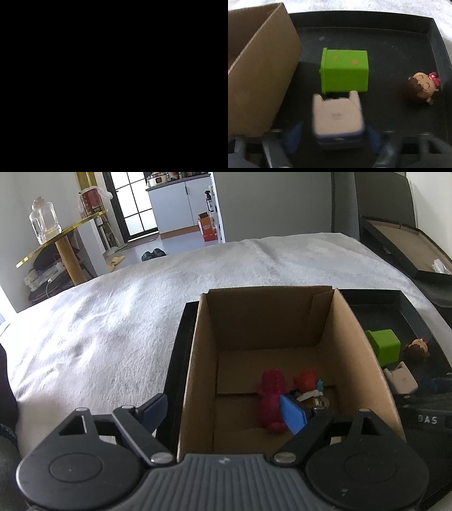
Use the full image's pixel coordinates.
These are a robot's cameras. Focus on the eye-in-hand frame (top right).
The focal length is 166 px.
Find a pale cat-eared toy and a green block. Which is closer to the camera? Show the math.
Pale cat-eared toy: pixel (337, 117), depth ≈ 12.5 cm
Green block: pixel (344, 72), depth ≈ 15.1 cm
Compare the depths: 12.5 < 15.1
Closer to the camera: pale cat-eared toy
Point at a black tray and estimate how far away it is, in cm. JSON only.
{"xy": [440, 43], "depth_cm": 17.9}
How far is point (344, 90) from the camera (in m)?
0.160
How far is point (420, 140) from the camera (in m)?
0.077
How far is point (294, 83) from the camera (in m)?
0.200
